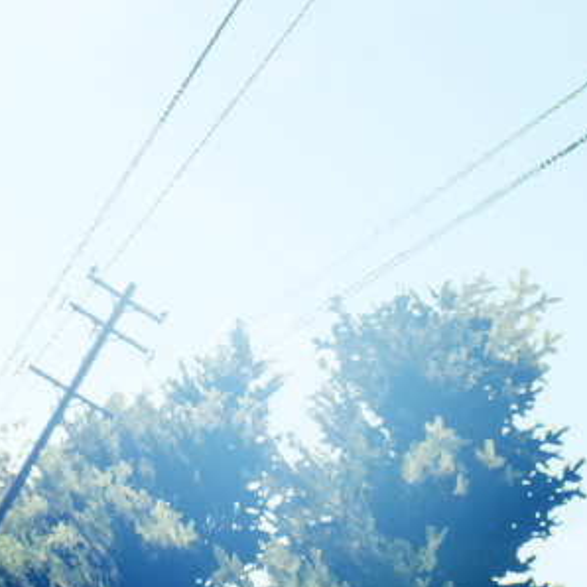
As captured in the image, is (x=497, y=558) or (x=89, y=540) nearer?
(x=497, y=558)

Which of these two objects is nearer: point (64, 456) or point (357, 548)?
point (357, 548)

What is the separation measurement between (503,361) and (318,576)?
3.06 metres

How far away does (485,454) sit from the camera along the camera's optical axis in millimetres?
5264

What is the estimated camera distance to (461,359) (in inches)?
247

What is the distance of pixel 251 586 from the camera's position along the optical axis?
4952 mm

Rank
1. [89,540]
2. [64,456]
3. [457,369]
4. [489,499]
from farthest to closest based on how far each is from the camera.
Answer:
[64,456] → [89,540] → [457,369] → [489,499]

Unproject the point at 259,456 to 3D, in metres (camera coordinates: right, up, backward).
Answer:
(-0.68, -2.81, -11.05)

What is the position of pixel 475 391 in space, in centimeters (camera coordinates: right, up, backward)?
(154, -85, -587)

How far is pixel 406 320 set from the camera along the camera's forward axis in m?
6.45

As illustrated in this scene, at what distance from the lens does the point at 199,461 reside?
34.1 feet

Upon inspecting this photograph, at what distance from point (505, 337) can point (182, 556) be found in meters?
5.62

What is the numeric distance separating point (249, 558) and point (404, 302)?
595 cm

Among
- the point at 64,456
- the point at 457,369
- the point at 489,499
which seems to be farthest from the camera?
the point at 64,456

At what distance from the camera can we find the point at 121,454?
1575 cm

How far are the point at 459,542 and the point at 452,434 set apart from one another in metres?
0.91

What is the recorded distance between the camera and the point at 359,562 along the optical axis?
5.51 m

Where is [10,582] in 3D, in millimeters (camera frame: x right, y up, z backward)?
(-6150, -6247, -13123)

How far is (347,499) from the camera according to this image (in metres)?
5.56

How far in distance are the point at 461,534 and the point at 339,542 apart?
39.0 inches

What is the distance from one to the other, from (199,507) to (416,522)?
5.27m

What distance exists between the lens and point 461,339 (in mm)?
6568

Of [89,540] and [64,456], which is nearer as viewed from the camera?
[89,540]
